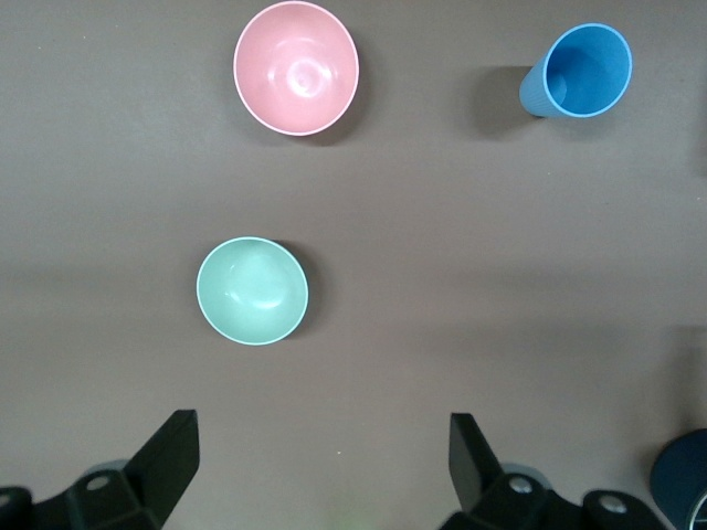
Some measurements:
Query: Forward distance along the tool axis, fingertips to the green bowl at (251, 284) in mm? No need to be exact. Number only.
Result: 401
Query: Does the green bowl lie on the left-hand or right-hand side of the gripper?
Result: left
